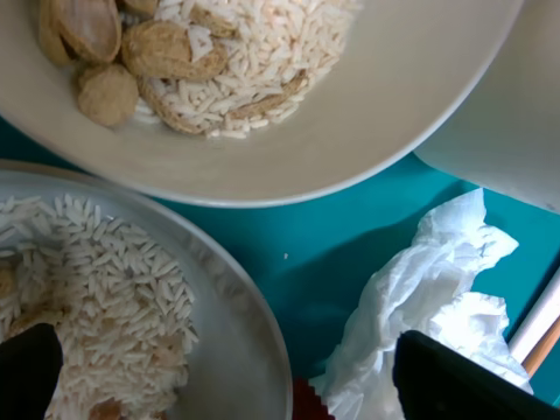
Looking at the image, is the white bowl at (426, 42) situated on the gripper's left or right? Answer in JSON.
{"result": "right"}
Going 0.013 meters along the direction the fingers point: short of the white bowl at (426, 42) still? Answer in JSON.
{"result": true}
